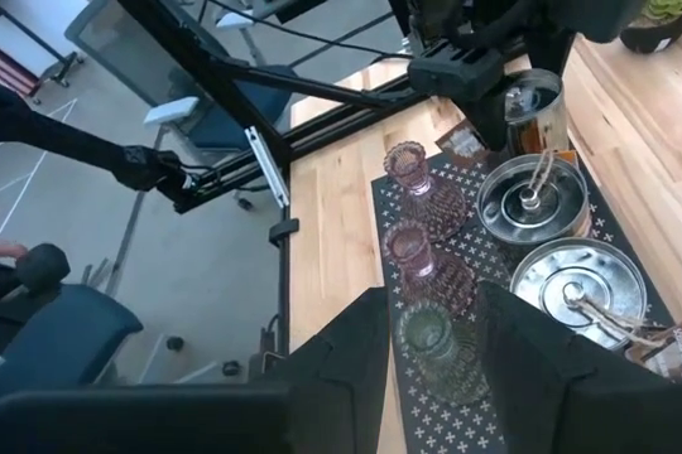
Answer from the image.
The paper tag at x=671, y=353 closer than 30cm to the fingertips?
Answer:
yes
On which side, left or right, of the fingers is the silver tin at x=575, y=265? Reply in plain English.
Answer:
With respect to the fingers, the silver tin at x=575, y=265 is located on the right.
Where along the depth axis is the silver tin at x=575, y=265, counting from the camera? Reply in plain English.
Answer:
Judging by eye, the silver tin at x=575, y=265 is 25.5cm from the camera.
